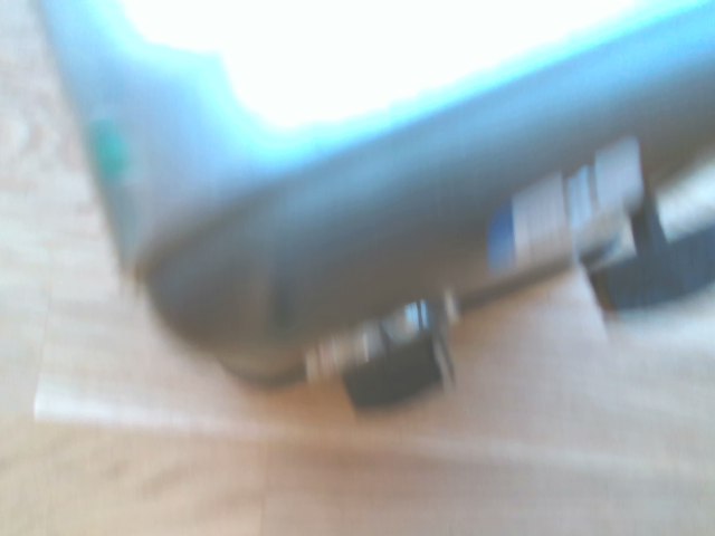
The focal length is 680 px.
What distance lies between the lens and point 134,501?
19.3 cm

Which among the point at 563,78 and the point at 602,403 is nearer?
the point at 563,78

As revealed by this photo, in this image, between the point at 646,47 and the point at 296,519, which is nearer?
the point at 646,47

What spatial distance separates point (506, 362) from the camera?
0.703ft

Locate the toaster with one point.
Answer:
(334, 222)

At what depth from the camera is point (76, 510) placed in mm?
191

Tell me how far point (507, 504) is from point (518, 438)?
2.0 cm

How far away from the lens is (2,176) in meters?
0.203

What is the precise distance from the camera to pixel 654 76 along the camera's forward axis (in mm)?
116

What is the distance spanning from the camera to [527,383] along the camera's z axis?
0.214 m

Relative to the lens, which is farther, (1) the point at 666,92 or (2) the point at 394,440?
(2) the point at 394,440

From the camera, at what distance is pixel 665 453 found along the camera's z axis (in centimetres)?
21.6

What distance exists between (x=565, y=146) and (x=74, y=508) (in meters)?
0.163

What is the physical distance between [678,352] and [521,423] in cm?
5.9

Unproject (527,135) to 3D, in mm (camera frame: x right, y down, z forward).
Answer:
(28, -21, 114)

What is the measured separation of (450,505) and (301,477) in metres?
0.046

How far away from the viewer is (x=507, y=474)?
8.18 inches

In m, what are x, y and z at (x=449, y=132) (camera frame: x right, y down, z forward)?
(0.015, -0.022, 0.113)
